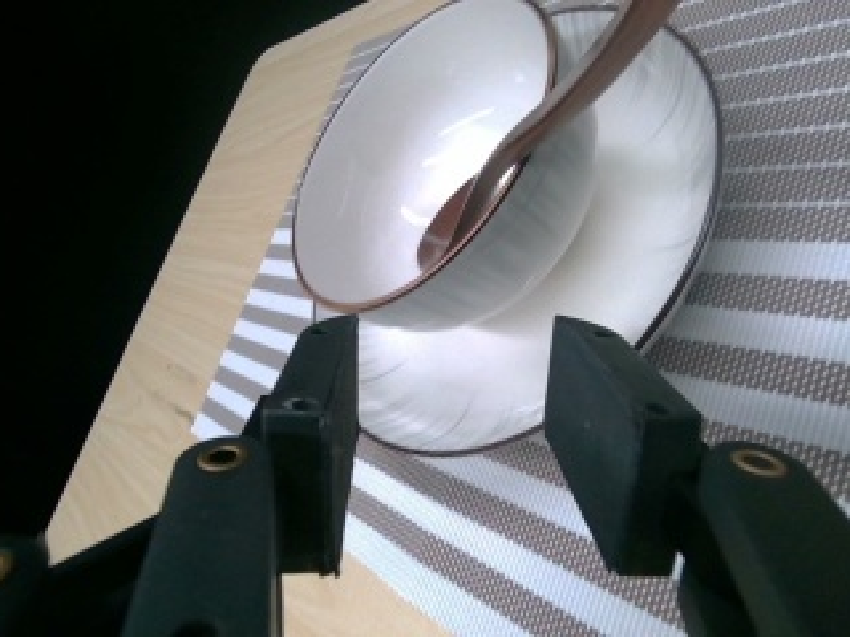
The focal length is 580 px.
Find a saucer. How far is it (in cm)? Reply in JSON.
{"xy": [450, 380], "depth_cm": 22.9}
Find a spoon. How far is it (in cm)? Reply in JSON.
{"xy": [636, 25], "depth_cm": 10.9}
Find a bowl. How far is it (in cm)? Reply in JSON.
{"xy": [466, 70], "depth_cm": 21.0}
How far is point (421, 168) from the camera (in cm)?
22.9
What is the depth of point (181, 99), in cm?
104.6
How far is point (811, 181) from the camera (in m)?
0.17
